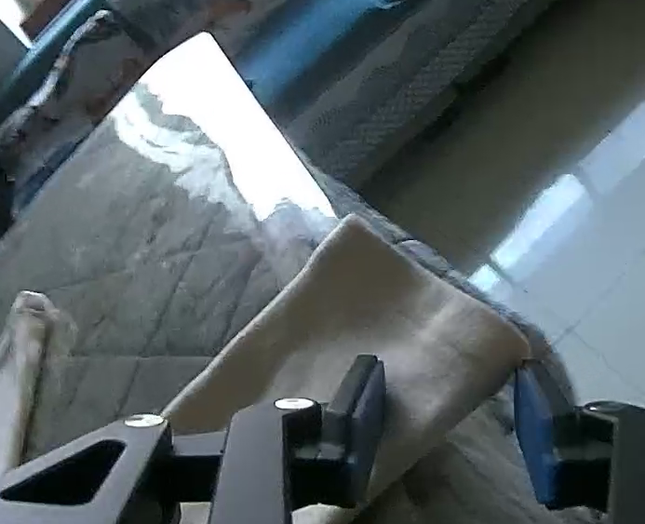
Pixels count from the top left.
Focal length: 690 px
Between the spot at <240, 192> and the spot at <329, 54>, what's closest to the camera?
The spot at <240, 192> is closer.
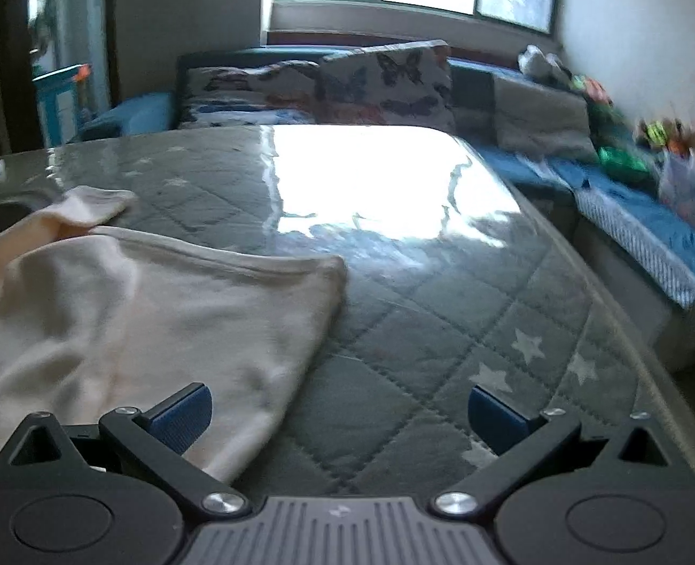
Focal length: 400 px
Between the spot at <591, 11> and the spot at <104, 280>, what's closest to the camera?
The spot at <104, 280> is closer.
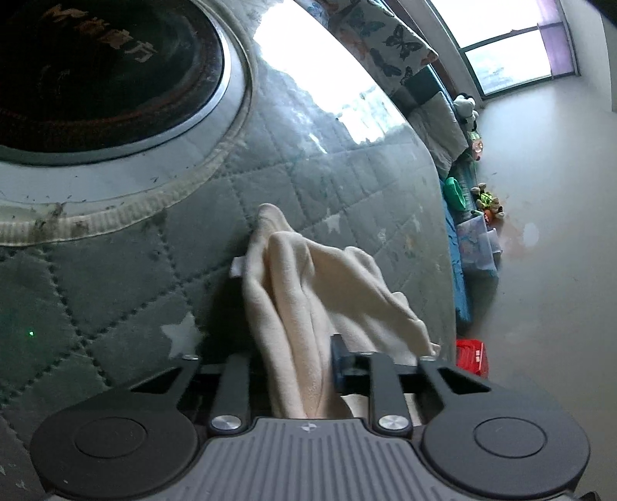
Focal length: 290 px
Between the spot at <518, 196> and the spot at <127, 368>, what's closest to the camera?
The spot at <127, 368> is closer.
